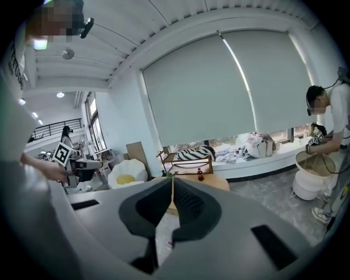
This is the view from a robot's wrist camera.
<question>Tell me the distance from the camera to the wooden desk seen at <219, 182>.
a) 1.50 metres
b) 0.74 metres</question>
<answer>b</answer>
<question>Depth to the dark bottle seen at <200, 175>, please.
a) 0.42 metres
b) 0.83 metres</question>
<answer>b</answer>
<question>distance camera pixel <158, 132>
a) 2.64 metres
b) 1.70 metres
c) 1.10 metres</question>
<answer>b</answer>
